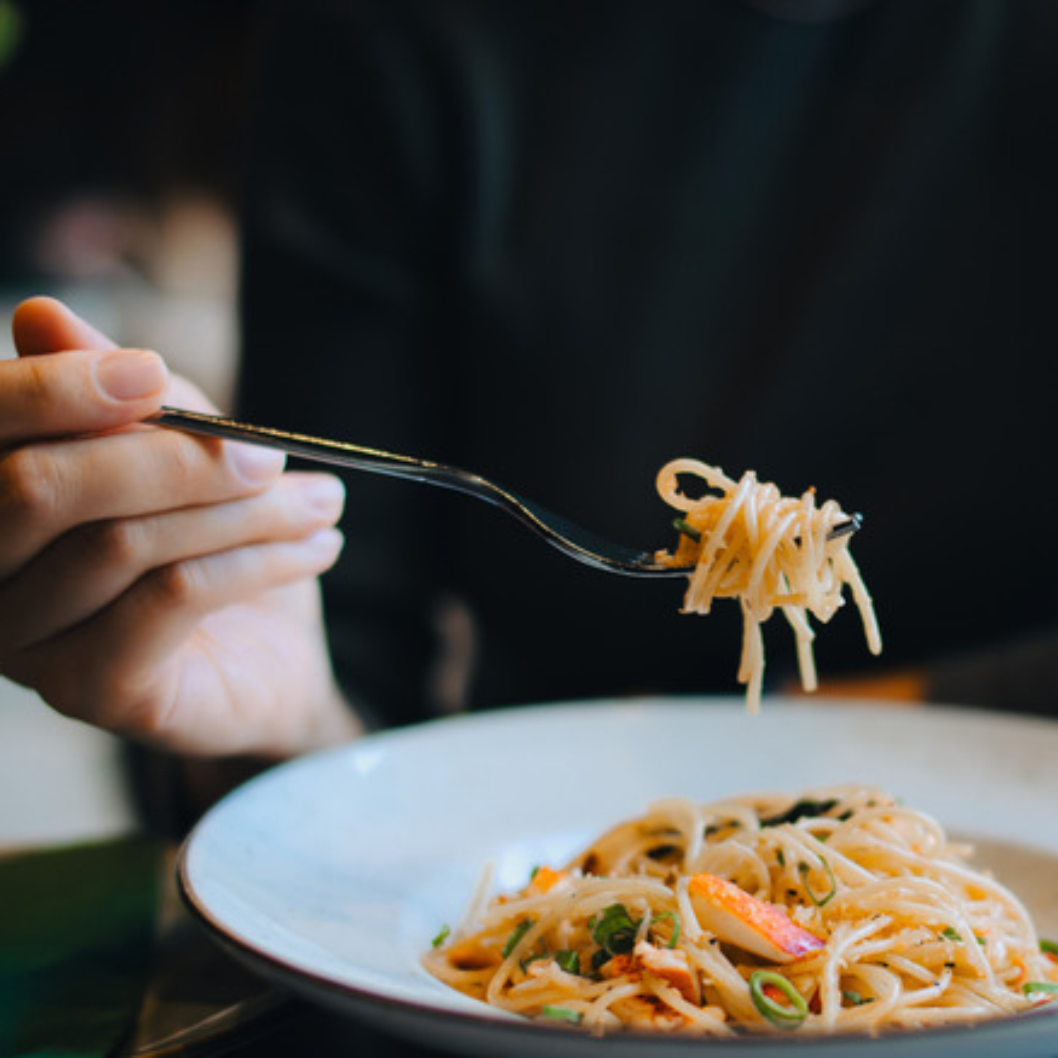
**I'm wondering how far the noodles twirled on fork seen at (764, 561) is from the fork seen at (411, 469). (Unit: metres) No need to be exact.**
0.08 metres

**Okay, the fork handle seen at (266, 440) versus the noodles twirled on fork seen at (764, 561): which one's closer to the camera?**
the fork handle

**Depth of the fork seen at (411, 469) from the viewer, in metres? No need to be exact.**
0.33 metres

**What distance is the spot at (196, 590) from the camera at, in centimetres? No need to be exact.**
33 centimetres

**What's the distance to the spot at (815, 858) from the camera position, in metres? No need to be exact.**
0.36 metres

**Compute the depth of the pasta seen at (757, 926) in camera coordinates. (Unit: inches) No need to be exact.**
13 inches

